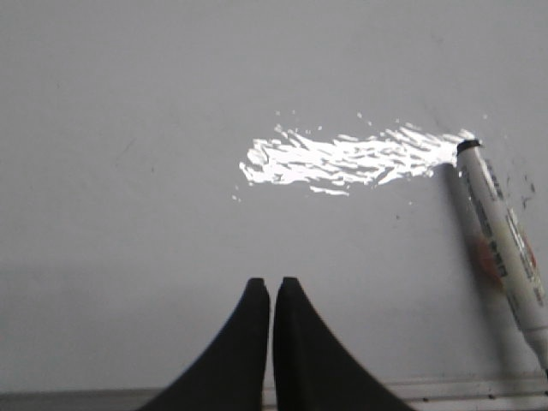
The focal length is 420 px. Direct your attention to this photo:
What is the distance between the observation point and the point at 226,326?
8.7 centimetres

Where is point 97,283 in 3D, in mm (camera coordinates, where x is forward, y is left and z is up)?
(213, 89, -48)

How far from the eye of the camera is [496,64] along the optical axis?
11.35 inches

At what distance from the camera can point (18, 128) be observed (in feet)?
0.78

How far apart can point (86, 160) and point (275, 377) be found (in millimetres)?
177

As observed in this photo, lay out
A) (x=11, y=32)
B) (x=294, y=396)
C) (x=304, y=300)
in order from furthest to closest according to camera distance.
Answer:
(x=11, y=32), (x=304, y=300), (x=294, y=396)

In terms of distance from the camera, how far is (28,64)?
0.25 metres

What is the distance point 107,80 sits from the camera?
254mm

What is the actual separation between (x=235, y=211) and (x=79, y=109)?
10.9 centimetres

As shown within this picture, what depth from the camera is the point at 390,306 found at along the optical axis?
22.2cm

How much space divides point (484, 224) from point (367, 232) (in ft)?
0.20

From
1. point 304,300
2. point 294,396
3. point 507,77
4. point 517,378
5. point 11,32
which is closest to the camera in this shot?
point 294,396

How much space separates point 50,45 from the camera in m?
0.26

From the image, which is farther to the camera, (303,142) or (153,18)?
(153,18)

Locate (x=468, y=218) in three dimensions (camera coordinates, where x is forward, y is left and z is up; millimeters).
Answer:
(244, -112, -17)

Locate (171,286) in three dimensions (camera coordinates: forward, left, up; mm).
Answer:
(215, 52, -50)

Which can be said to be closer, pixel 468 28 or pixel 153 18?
pixel 153 18

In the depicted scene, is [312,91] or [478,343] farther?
[312,91]

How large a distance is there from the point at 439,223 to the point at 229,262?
0.396 ft

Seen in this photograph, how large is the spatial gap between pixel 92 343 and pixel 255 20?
21.4cm

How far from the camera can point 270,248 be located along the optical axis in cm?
22.7

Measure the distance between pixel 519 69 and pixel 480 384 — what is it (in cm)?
20.4

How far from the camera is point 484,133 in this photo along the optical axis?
26.7 centimetres
